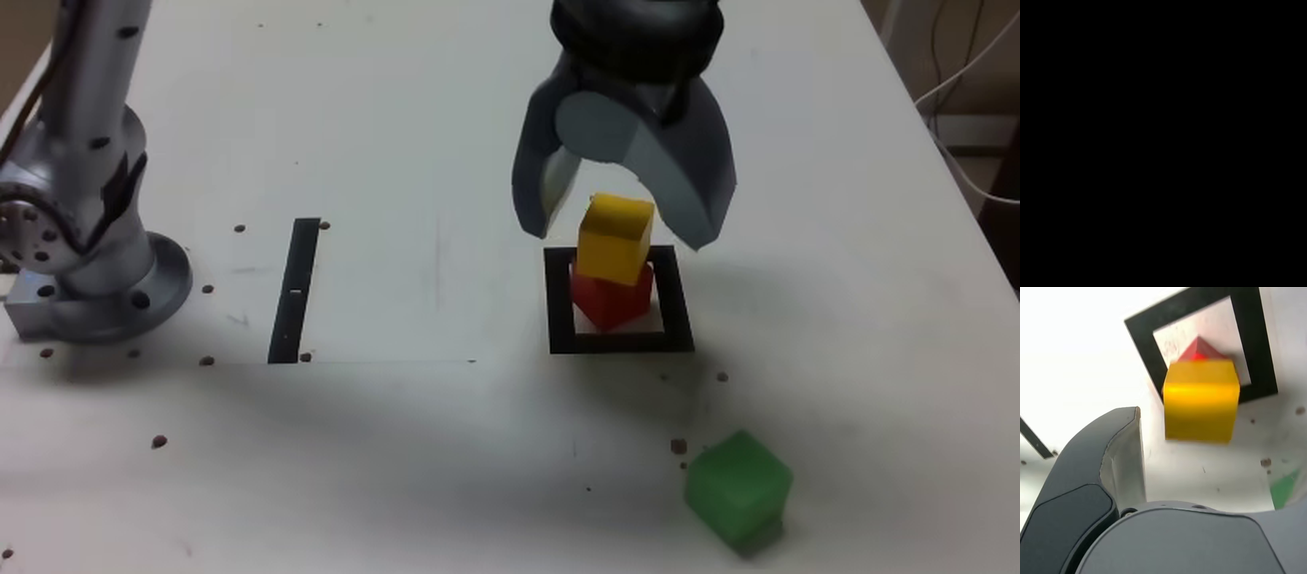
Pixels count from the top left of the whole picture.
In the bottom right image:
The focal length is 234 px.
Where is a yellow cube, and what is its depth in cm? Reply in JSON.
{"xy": [1201, 406], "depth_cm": 12.8}
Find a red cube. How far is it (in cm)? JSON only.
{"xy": [1198, 350], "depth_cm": 16.0}
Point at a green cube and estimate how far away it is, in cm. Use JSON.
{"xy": [1283, 487], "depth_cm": 25.2}
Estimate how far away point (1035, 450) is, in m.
0.313
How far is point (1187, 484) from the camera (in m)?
0.288
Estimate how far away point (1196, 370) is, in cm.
14.0
